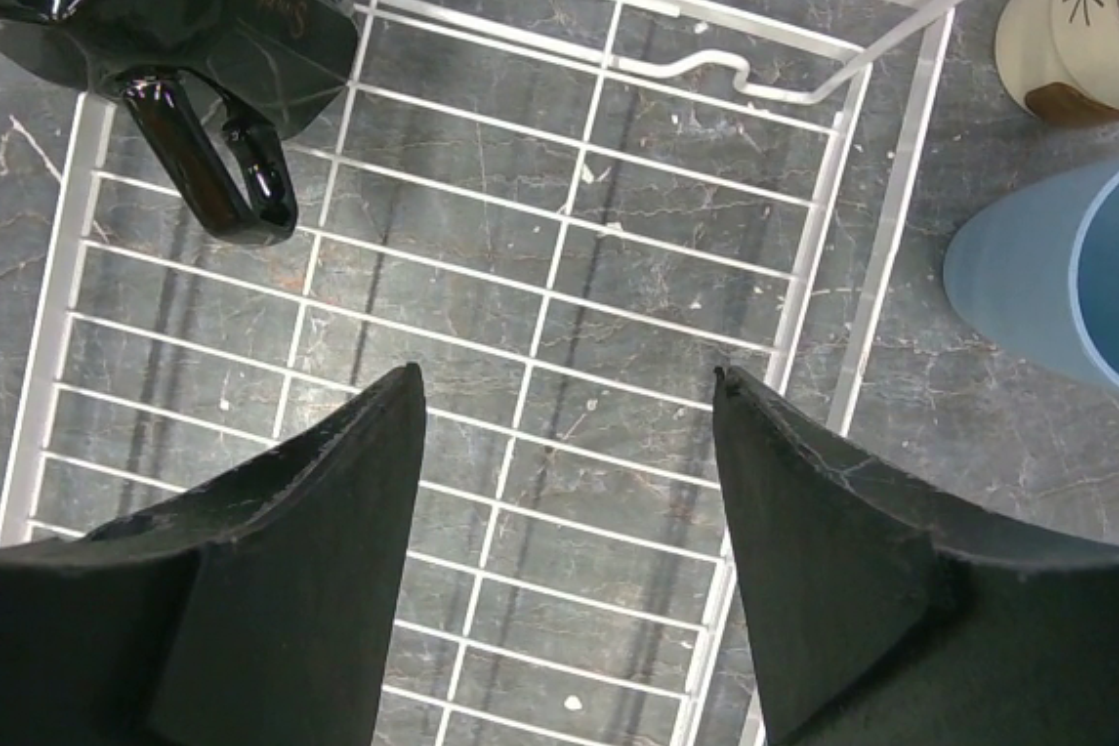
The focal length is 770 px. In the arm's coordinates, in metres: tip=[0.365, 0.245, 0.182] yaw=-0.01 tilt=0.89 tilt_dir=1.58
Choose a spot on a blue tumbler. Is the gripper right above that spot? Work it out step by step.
Blue tumbler: pixel (1104, 247)
Where the gripper would land: (575, 348)
Error right in the picture ≈ 0.203 m
Error up in the picture ≈ 0.041 m
Picture right, in the arm's axes = (cos(yaw), sin(yaw)) = (cos(-0.01), sin(-0.01)) = (1.000, -0.010)
Picture up, in the arm's axes = (-sin(yaw), cos(yaw)) = (0.010, 1.000)
Move = error right × picture right + error up × picture up = 0.203 × (1.000, -0.010) + 0.041 × (0.010, 1.000) = (0.203, 0.039) m
Goal = tip + move = (0.365, 0.245) + (0.203, 0.039) = (0.568, 0.284) m
Distance to move = √(0.203² + 0.039²) = 0.207 m
Lined up (within 0.02 m)? 0.207 ≥ 0.02, so no
